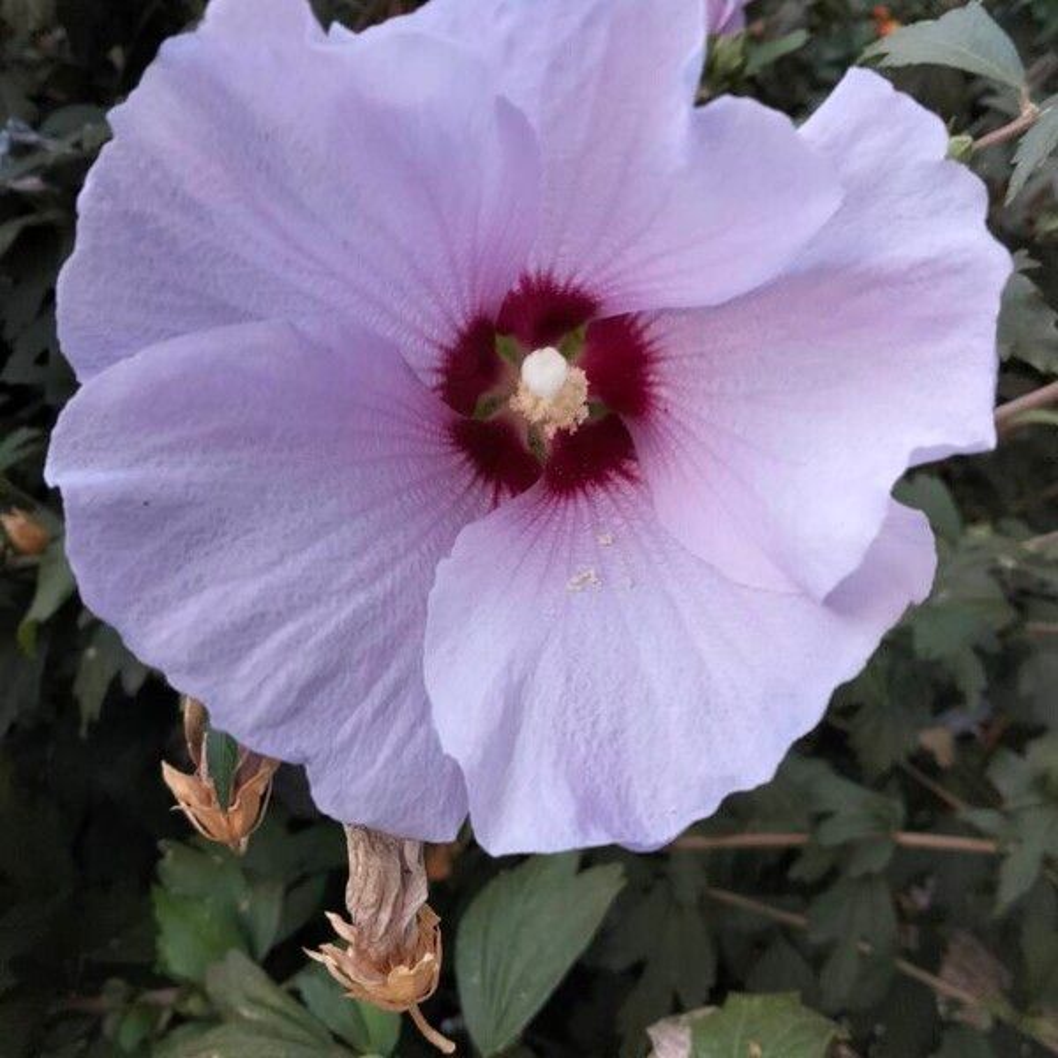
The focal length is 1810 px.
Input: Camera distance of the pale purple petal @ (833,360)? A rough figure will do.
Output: 17 cm.
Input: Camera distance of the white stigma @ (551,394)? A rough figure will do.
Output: 19 cm.
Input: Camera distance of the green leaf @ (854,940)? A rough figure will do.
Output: 32 cm.
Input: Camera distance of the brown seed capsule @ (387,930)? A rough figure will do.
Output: 19 cm.
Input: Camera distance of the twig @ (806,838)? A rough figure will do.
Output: 32 cm.
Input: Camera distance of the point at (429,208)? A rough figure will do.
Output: 17 cm.
